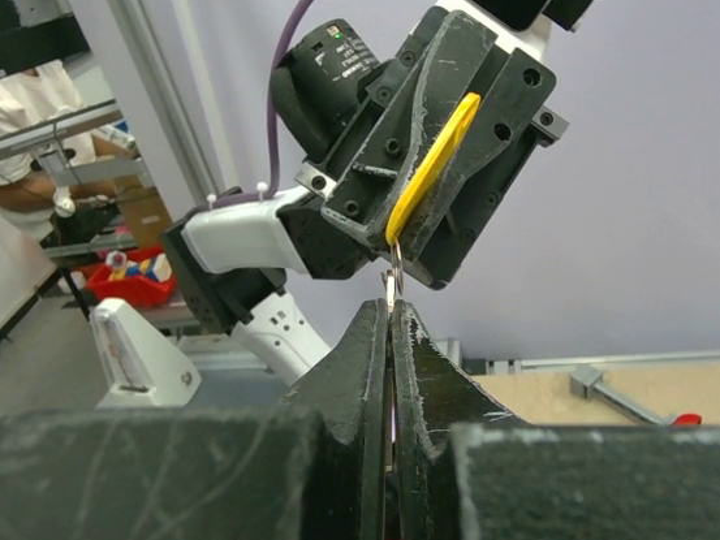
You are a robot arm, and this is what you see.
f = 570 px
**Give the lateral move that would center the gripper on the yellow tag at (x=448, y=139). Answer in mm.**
17 mm right.

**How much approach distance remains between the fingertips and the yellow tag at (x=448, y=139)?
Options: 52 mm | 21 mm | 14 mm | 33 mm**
52 mm

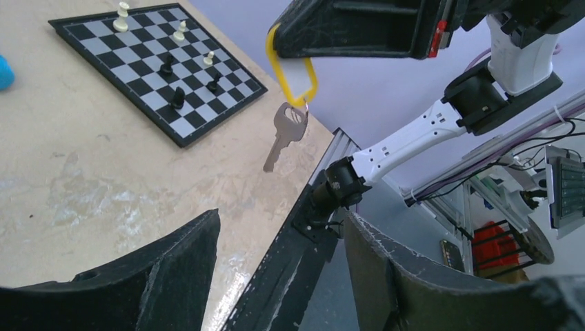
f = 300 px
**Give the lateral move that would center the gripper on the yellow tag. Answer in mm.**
6 mm right.

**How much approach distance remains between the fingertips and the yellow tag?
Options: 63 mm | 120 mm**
63 mm

